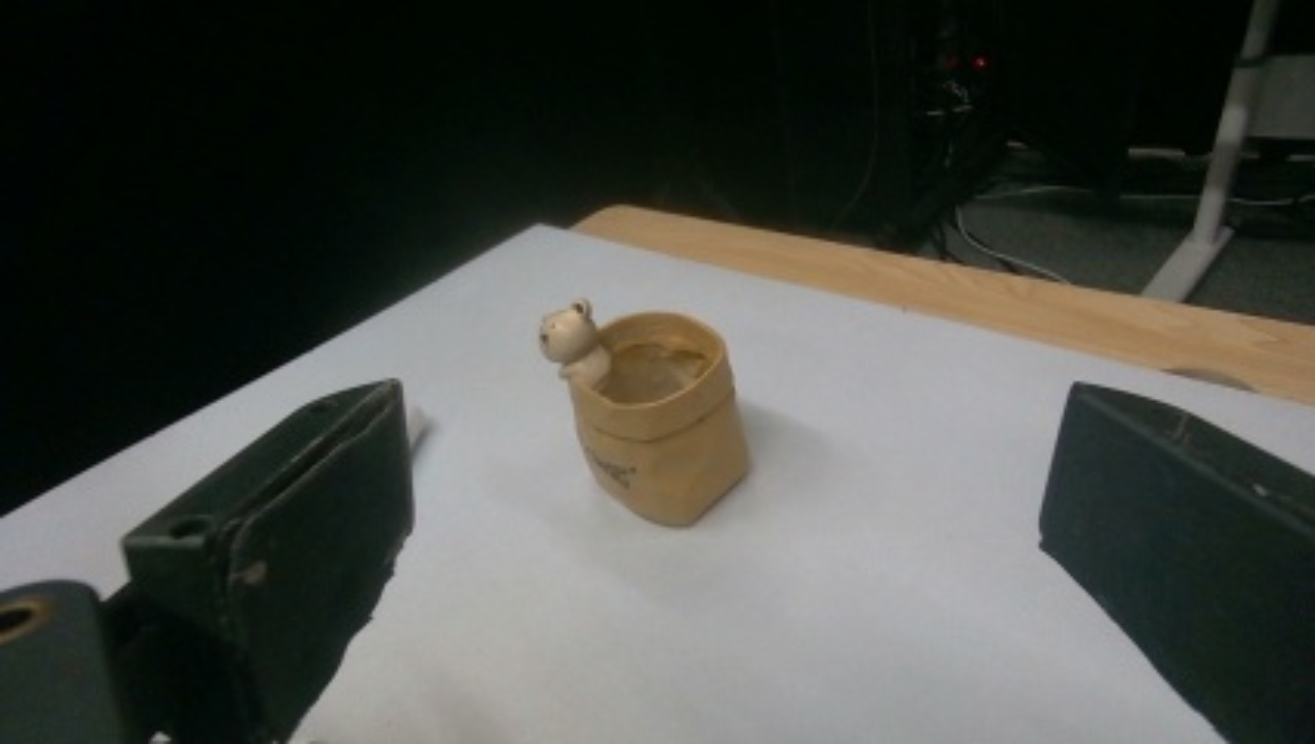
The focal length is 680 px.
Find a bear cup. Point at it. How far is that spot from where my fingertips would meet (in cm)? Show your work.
Where the fingertips would meet: pixel (710, 410), depth ≈ 11.2 cm
Bear cup: pixel (652, 413), depth ≈ 27.8 cm
Ahead = object depth - fingertip depth = 27.8 - 11.2 = 16.6 cm
Right of the fingertips ≈ -1.0 cm
Down from the fingertips ≈ 1.1 cm
Distance = √(ahead² + right² + down²) = √(16.6² + (-1.0)² + 1.1²) = 16.7 cm
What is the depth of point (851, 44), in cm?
136.1
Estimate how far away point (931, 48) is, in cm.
173.1
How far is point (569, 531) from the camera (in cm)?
33.5
